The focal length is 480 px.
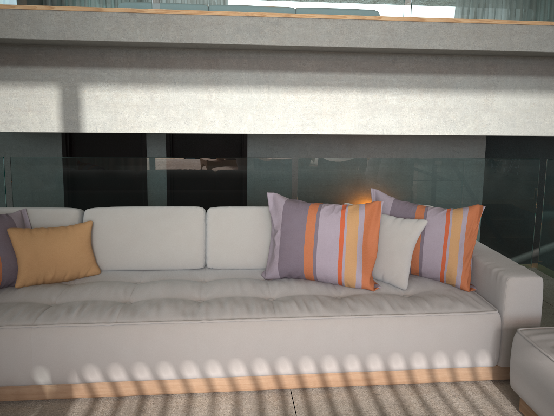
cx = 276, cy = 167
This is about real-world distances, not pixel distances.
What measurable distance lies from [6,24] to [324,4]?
1970 millimetres

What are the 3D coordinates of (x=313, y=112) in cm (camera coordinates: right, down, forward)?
(26, -39, 337)

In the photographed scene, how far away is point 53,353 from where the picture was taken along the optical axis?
218cm

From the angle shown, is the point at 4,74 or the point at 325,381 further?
the point at 4,74

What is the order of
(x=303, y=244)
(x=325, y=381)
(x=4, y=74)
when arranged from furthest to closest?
1. (x=4, y=74)
2. (x=303, y=244)
3. (x=325, y=381)

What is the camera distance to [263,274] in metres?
2.88

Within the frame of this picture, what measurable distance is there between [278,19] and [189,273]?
5.42 ft

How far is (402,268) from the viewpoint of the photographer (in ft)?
8.78

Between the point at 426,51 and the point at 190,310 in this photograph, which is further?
the point at 426,51

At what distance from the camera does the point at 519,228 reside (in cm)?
419

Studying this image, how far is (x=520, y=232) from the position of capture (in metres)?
4.19

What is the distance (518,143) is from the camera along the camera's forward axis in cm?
790

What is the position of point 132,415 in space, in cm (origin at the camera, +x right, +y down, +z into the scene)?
(-65, 112, 216)

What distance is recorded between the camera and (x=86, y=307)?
2322 millimetres

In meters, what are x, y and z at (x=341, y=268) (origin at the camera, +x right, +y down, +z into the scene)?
(0.35, 0.55, 2.62)

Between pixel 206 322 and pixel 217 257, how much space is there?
0.70 m

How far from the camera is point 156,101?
3262 millimetres

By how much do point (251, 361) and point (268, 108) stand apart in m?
1.71

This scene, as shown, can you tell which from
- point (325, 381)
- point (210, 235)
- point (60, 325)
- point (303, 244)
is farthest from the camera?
point (210, 235)

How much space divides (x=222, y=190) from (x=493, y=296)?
2169mm

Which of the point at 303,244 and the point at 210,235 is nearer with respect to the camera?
the point at 303,244

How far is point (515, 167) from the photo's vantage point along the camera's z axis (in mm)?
4108

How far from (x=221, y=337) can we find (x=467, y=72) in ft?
8.23
